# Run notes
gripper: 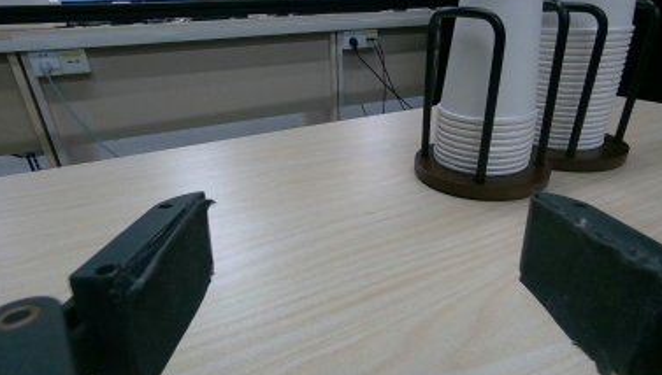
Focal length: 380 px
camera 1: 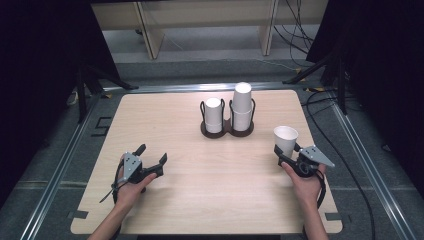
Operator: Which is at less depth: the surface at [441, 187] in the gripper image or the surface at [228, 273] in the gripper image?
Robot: surface at [228, 273] in the gripper image
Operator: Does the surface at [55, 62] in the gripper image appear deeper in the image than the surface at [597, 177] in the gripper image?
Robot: yes
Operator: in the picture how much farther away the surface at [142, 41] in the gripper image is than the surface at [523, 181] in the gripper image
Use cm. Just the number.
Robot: 103.5
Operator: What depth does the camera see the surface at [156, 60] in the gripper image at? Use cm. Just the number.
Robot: 137.4
